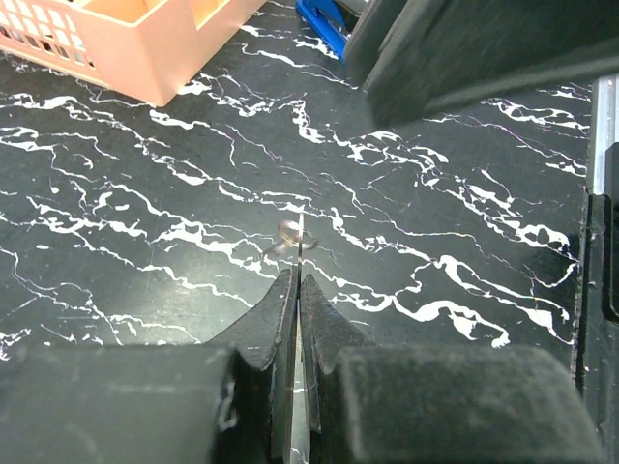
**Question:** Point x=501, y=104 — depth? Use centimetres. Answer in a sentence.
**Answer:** From the viewpoint of this photo, point x=501, y=104 is 41.1 centimetres away.

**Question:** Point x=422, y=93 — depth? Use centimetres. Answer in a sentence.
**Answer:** From the viewpoint of this photo, point x=422, y=93 is 8.3 centimetres away.

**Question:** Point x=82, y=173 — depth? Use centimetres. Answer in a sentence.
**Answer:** From the viewpoint of this photo, point x=82, y=173 is 34.8 centimetres away.

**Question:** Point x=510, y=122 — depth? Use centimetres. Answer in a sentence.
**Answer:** From the viewpoint of this photo, point x=510, y=122 is 39.8 centimetres away.

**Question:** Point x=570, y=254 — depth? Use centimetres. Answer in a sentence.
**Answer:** From the viewpoint of this photo, point x=570, y=254 is 31.7 centimetres away.

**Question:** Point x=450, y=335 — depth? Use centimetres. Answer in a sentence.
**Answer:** From the viewpoint of this photo, point x=450, y=335 is 27.9 centimetres away.

